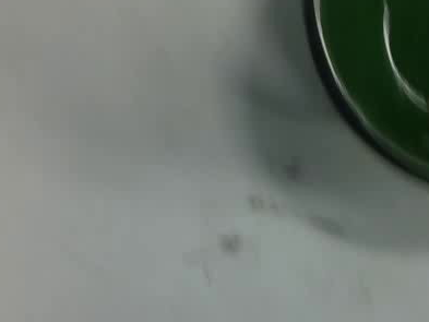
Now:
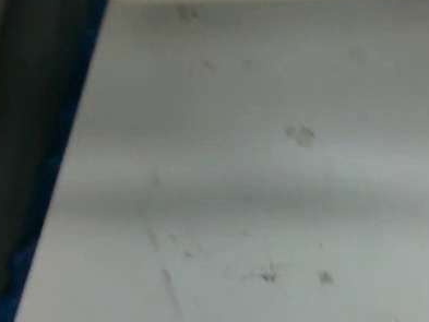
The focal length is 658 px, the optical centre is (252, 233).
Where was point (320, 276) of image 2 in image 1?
out of view
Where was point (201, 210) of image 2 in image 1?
out of view
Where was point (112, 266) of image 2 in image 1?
out of view
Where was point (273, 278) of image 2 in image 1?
out of view
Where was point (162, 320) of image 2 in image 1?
out of view
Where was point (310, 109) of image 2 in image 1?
out of view
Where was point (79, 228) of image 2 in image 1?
out of view
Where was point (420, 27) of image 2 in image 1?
out of view
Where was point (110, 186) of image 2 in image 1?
out of view
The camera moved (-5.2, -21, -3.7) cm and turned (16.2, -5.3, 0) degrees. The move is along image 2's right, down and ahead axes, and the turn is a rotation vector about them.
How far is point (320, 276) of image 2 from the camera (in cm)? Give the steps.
Same point in image 1: out of view, so can't triangulate
Depth ≈ 39.1 cm
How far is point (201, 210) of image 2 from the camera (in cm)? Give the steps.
Same point in image 1: out of view, so can't triangulate
Depth ≈ 41.0 cm
